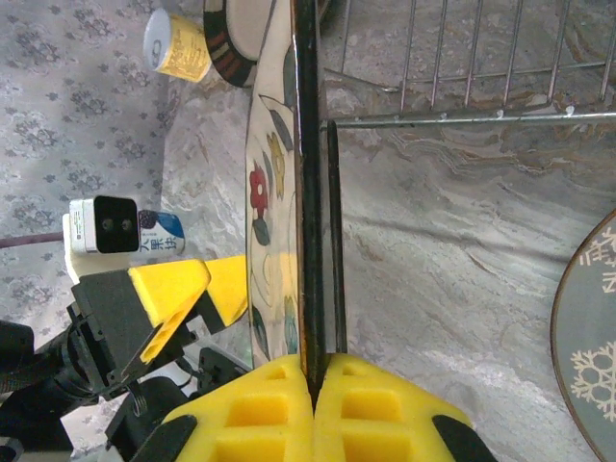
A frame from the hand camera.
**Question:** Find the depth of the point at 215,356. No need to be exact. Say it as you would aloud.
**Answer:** twenty inches

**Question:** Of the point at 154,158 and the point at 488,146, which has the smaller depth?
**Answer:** the point at 488,146

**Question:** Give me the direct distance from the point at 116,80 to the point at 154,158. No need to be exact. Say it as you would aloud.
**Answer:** five inches

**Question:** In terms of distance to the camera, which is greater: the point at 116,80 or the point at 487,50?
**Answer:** the point at 116,80

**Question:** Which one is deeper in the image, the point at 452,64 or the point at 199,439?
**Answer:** the point at 452,64

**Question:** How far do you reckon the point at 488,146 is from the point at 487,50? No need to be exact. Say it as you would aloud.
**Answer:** three inches

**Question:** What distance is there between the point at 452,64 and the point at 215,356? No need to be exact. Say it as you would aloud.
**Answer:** seventeen inches

